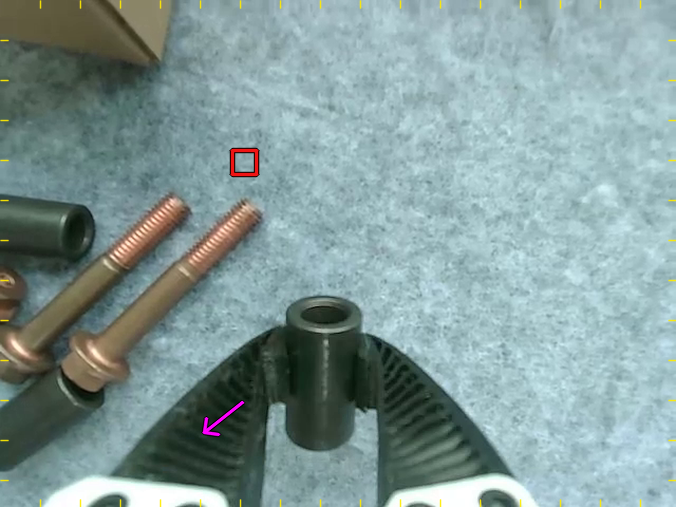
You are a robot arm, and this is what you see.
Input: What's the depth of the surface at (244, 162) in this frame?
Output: 15.7cm
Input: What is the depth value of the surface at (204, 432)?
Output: 8.8cm
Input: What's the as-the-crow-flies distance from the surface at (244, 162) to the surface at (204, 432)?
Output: 9.4cm
